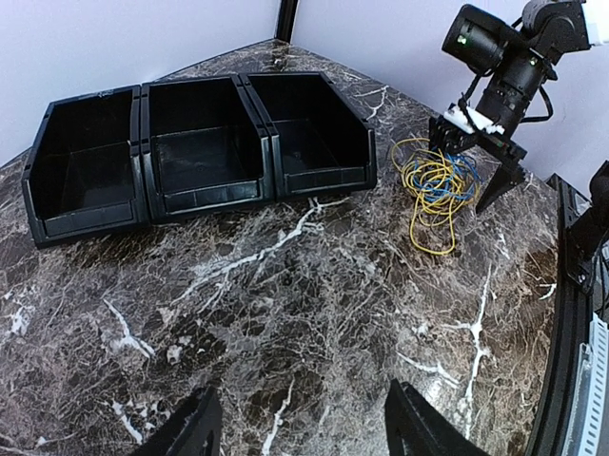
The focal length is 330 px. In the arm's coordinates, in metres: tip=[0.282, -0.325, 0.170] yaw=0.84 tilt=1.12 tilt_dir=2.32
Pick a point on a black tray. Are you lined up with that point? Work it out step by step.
Black tray: at (206, 147)
Spot straight below the gripper: (266, 433)
Offset right in the image ~ -0.092 m
Offset up in the image ~ 0.311 m
Image right, in the arm's axes = (cos(yaw), sin(yaw)) = (cos(0.84), sin(0.84)) = (0.667, 0.745)
Image up, in the arm's axes = (-sin(yaw), cos(yaw)) = (-0.745, 0.667)
Move = offset right * image right + offset up * image up = -0.092 * (0.667, 0.745) + 0.311 * (-0.745, 0.667) = (-0.293, 0.139) m
New position = tip + move = (0.282, -0.325) + (-0.293, 0.139) = (-0.011, -0.186) m
Distance to move = sqrt((-0.293)**2 + 0.139**2) = 0.324 m
Lined up (within 0.02 m)? 0.324 >= 0.02, so no
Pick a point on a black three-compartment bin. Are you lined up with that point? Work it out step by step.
Black three-compartment bin: at (181, 166)
Spot straight below the gripper: (266, 433)
Offset right in the image ~ -0.115 m
Offset up in the image ~ 0.272 m
Image right, in the arm's axes = (cos(yaw), sin(yaw)) = (cos(0.84), sin(0.84)) = (0.667, 0.745)
Image up, in the arm's axes = (-sin(yaw), cos(yaw)) = (-0.745, 0.667)
Move = offset right * image right + offset up * image up = -0.115 * (0.667, 0.745) + 0.272 * (-0.745, 0.667) = (-0.279, 0.096) m
New position = tip + move = (0.282, -0.325) + (-0.279, 0.096) = (0.003, -0.229) m
Distance to move = sqrt((-0.279)**2 + 0.096**2) = 0.295 m
Lined up (within 0.02 m)? 0.295 >= 0.02, so no
